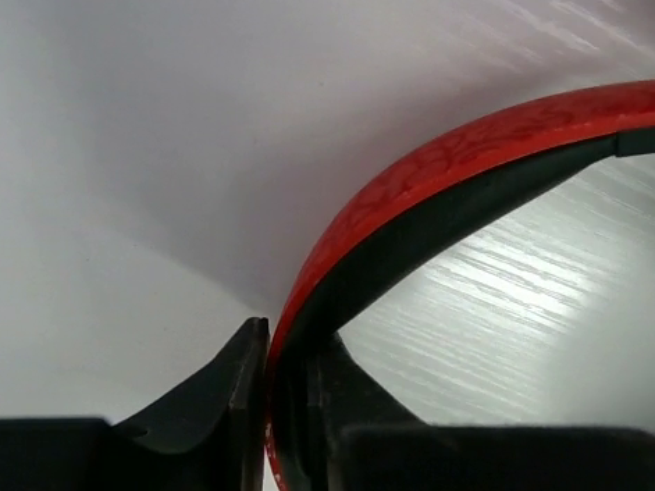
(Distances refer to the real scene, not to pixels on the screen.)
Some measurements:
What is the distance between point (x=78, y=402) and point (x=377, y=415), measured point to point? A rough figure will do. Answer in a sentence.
The distance separating point (x=78, y=402) and point (x=377, y=415) is roughly 5 inches.

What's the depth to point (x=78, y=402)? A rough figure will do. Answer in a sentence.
Point (x=78, y=402) lies at roughly 7 inches from the camera.

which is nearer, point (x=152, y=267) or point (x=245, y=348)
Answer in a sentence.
Measured from the camera, the closer of point (x=152, y=267) and point (x=245, y=348) is point (x=245, y=348).

